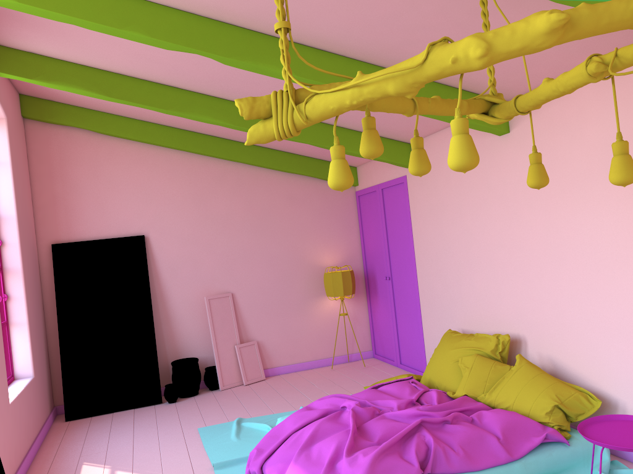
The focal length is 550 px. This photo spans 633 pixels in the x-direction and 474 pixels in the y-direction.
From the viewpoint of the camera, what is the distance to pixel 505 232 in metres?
5.14

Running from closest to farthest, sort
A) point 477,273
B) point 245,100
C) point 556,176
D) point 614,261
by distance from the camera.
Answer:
point 245,100
point 614,261
point 556,176
point 477,273

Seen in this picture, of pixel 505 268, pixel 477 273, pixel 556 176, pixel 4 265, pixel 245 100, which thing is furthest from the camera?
pixel 4 265

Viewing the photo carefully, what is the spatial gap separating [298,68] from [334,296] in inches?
162

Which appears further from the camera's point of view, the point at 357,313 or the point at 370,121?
the point at 357,313

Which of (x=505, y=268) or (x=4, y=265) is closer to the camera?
(x=505, y=268)

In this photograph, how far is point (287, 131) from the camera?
7.08 feet

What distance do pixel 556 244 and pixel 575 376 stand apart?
3.56 ft

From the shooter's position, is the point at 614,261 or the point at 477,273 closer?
the point at 614,261

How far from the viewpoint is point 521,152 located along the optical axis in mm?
4819

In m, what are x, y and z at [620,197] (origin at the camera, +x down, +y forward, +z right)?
(-0.32, 3.89, 2.16)

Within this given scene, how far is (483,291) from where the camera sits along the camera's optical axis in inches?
219

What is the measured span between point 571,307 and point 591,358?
0.43m

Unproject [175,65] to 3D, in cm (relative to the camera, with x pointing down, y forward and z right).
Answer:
(-169, 521, -134)

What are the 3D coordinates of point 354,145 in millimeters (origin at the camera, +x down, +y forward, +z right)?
(-1153, 6441, 447)

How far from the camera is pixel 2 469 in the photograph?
9.20 ft

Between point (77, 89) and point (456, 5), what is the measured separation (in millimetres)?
3899

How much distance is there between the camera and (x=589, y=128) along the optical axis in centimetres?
409

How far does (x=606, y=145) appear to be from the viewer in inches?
156

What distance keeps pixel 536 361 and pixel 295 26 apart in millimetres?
3515

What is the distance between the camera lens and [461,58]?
1696 mm

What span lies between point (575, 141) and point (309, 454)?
3.13 meters

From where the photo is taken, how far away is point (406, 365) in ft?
24.4
